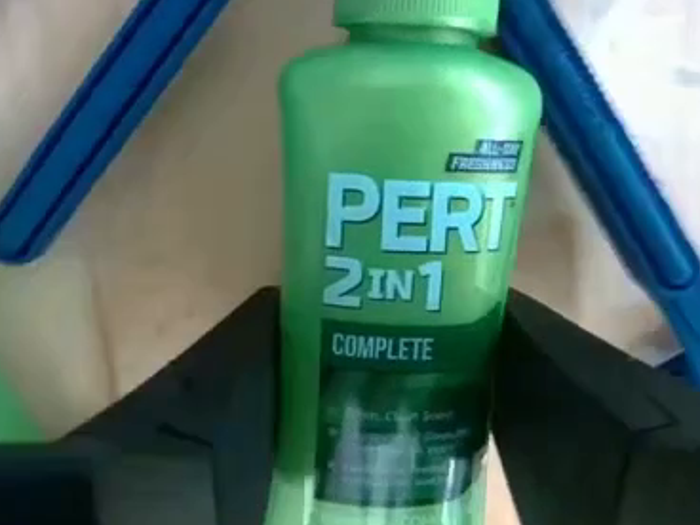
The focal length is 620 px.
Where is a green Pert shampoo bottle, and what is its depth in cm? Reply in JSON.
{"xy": [413, 111], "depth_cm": 7.6}
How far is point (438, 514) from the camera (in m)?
0.09
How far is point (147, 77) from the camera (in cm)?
9.8
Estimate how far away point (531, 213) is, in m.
0.11
